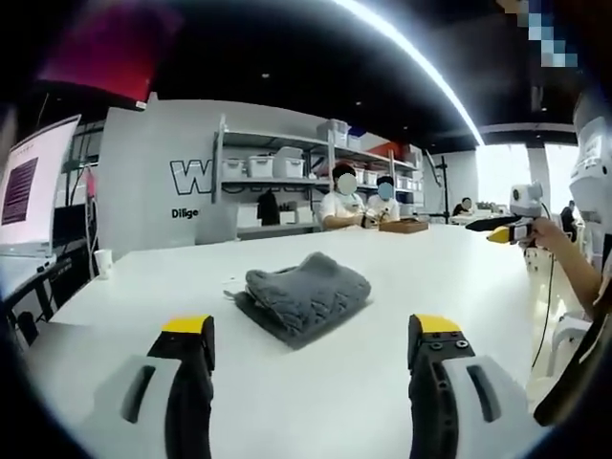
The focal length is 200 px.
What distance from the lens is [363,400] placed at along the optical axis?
13.5cm

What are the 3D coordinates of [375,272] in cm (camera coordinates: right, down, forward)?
(17.6, 11.4, 51.7)

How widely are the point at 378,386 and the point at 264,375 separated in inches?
4.75

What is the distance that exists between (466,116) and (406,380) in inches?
165.01

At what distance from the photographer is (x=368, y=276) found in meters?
0.48

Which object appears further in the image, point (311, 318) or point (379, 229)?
point (379, 229)

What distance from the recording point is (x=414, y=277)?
44.8cm

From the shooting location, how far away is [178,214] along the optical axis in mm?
2227

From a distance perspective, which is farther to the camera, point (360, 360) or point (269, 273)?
point (269, 273)

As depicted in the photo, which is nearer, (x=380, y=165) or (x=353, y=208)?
(x=353, y=208)

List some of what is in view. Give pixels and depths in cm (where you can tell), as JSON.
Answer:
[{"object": "grey towel", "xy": [304, 295], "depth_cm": 27.4}, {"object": "wooden box", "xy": [403, 227], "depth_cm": 121.9}, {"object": "cup", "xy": [103, 260]}, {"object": "white table", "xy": [402, 277], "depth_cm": 45.5}, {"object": "monitor", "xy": [33, 186]}]

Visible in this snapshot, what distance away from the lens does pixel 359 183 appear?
3.23 metres

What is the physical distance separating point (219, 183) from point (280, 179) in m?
0.71

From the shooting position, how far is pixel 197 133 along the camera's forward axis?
2.25 m

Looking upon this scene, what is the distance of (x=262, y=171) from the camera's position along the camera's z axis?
2.19 m

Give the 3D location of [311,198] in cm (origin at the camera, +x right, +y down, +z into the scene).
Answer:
(2.5, -50.1, 323.8)

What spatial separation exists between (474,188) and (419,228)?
4597mm

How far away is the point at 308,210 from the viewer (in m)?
2.90
